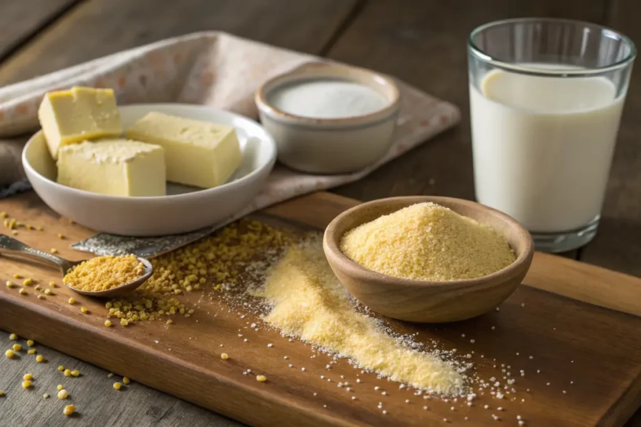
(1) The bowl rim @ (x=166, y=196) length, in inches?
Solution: 5.1
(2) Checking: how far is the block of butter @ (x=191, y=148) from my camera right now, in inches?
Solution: 27.5
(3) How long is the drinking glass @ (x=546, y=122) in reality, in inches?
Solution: 4.8
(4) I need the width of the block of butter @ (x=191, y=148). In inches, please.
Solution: 1.4
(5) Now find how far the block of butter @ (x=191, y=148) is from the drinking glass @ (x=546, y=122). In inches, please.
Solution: 7.5
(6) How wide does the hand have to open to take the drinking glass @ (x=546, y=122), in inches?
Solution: 3.1
